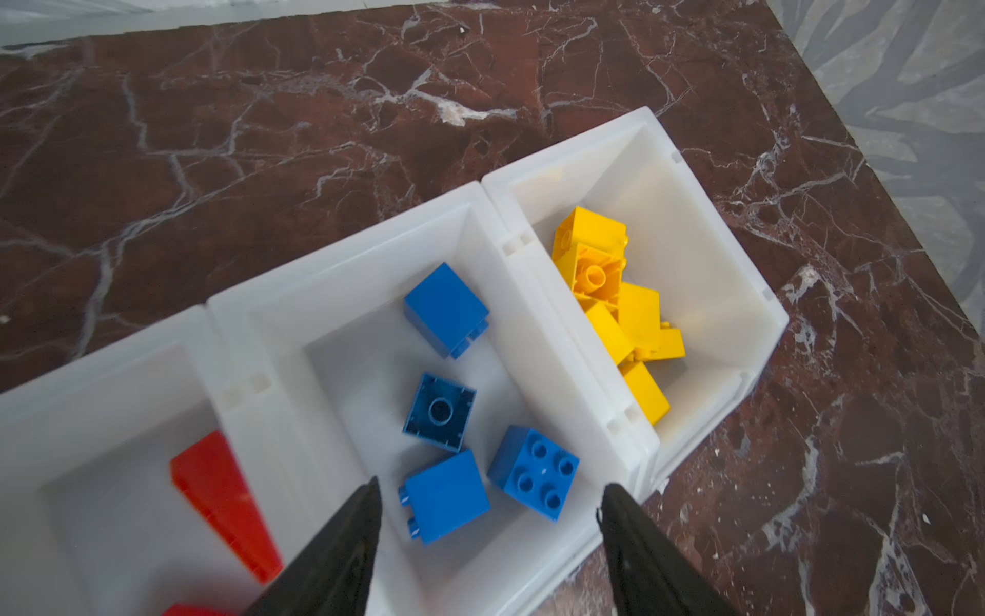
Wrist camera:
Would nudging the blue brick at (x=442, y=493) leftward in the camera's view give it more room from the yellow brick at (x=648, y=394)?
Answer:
Yes.
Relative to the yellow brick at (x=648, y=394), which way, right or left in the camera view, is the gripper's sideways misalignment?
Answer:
Left.
